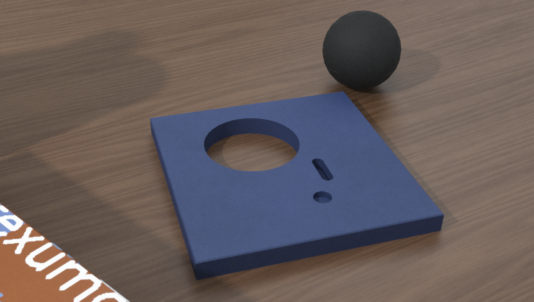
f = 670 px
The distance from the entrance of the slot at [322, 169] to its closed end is 0.6 cm.
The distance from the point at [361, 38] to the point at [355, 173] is 8.7 cm.
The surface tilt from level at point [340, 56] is 78 degrees.
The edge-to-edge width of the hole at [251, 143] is 4.5 cm.
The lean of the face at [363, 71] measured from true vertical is 5 degrees.
